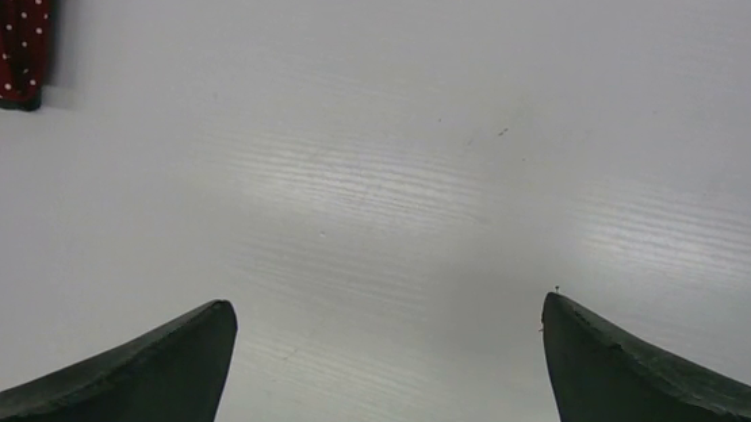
Input: What's the distance to the red skirt at pixel (4, 7) from the camera position?
Output: about 13.5 in
Input: Which way is the red skirt at pixel (4, 7) from the fingertips, left or right, and how far?
Output: 10.0 in to the left
